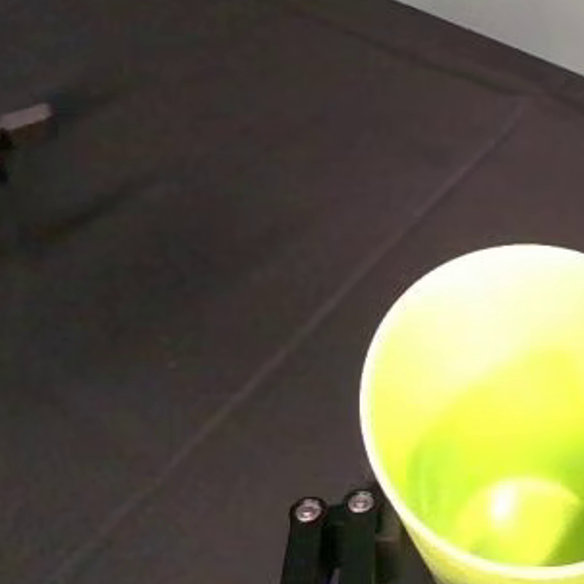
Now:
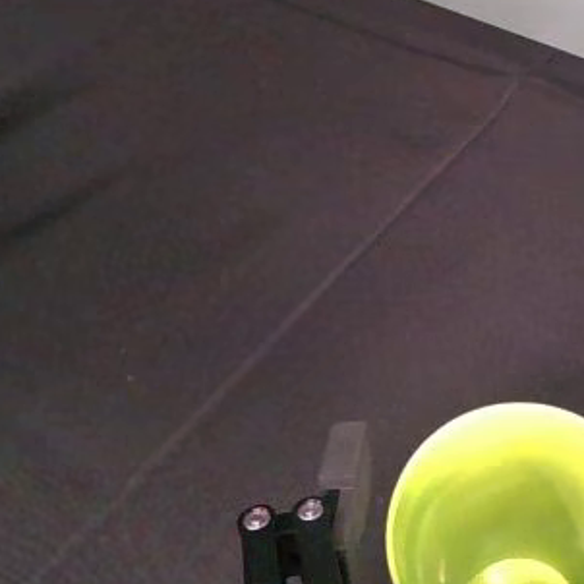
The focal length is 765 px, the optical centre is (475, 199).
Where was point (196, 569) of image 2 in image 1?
[235, 539]
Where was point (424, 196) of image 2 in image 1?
[441, 205]
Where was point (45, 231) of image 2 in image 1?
[88, 228]
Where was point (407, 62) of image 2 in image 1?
[425, 78]
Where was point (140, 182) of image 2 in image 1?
[176, 185]
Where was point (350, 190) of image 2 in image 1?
[373, 198]
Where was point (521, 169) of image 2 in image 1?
[531, 182]
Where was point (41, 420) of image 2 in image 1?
[90, 402]
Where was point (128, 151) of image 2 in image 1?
[164, 155]
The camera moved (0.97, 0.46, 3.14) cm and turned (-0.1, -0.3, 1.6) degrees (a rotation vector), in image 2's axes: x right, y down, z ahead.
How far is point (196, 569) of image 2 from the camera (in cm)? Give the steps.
Match in image 1: (235, 539)
Lens distortion: small
With the camera's turn undone = (235, 539) rotated by (0.1, 0.3, -1.6) degrees = (249, 543)
Parallax in x = 249 - 196 = 53 px
Pixels from centre = 249 - 475 = -226 px
Depth = (focal length × move right - pixels from centre × move ahead) / parallax = (765 × 0.97 - (-226) × 3.14) / 53 = (742.05 - (-709.64)) / 53 = 1451.69 / 53 = 27.4 cm
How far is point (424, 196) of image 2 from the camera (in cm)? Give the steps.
Match in image 1: (441, 205)
Lens distortion: small
With the camera's turn undone = (441, 205) rotated by (0.1, 0.3, -1.6) degrees = (445, 205)
Parallax in x = 445 - 424 = 21 px
Pixels from centre = 445 - 475 = -30 px
Depth = (focal length × move right - pixels from centre × move ahead) / parallax = (765 × 0.97 - (-30) × 3.14) / 21 = (742.05 - (-94.2)) / 21 = 836.25 / 21 = 39.8 cm
